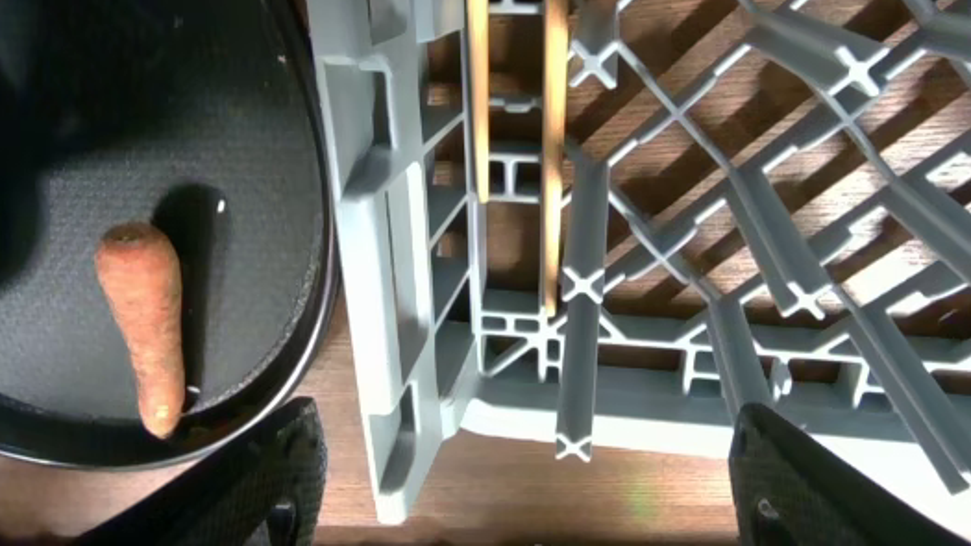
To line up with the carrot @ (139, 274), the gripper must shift left.
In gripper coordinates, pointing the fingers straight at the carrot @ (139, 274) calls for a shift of 6.3 inches left and 2.3 inches down.
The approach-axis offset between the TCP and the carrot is 5.7 inches.
